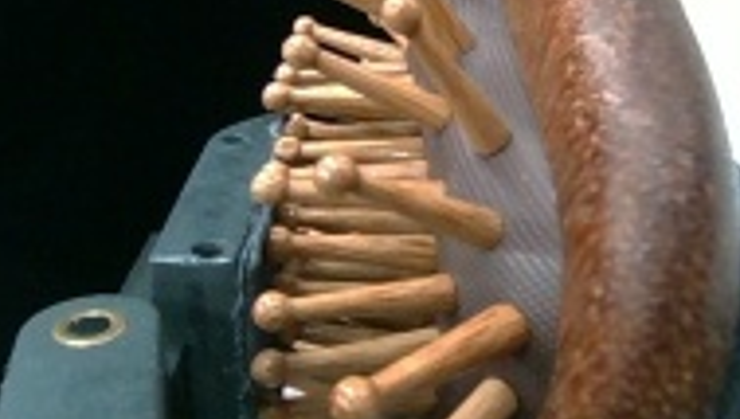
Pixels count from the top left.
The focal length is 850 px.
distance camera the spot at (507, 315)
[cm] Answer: around 8.3 centimeters
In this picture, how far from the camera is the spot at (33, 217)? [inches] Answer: around 47.1 inches
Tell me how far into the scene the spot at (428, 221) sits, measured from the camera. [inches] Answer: around 3.5 inches
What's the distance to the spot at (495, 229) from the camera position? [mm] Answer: around 87 millimeters
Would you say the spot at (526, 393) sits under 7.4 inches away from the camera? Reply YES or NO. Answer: YES
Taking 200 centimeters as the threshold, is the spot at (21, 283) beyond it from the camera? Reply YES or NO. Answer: NO
